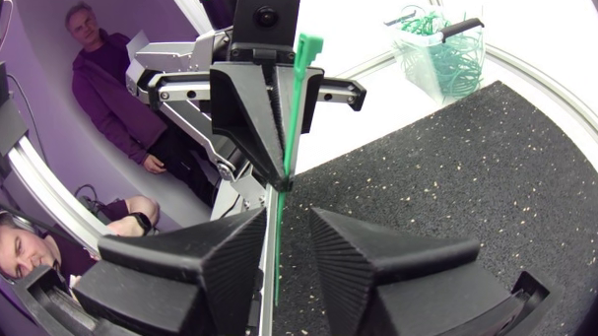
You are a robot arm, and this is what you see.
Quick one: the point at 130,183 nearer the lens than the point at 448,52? No
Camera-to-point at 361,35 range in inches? 25.1 in
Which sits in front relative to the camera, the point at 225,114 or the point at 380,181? The point at 225,114
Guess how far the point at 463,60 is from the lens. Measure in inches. 12.5 in
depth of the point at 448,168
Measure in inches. 12.0 in
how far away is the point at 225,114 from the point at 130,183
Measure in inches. 52.3 in
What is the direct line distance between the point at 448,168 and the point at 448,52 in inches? 8.6 in
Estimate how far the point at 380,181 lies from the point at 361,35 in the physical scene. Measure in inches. 21.3 in
